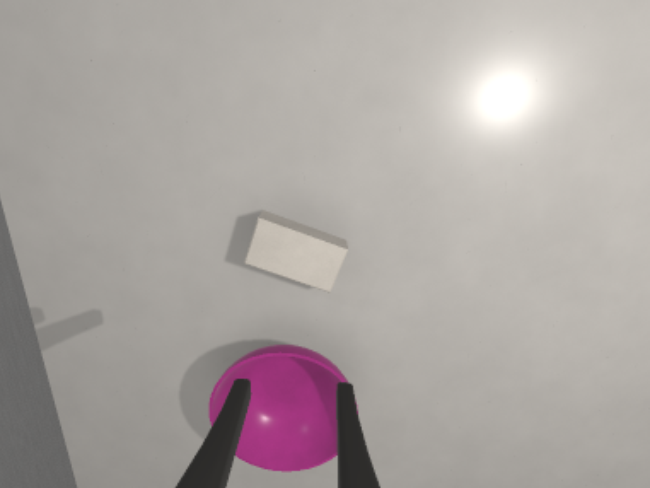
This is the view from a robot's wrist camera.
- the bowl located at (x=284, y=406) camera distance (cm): 39.6
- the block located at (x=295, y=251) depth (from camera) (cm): 31.8
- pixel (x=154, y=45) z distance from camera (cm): 30.3
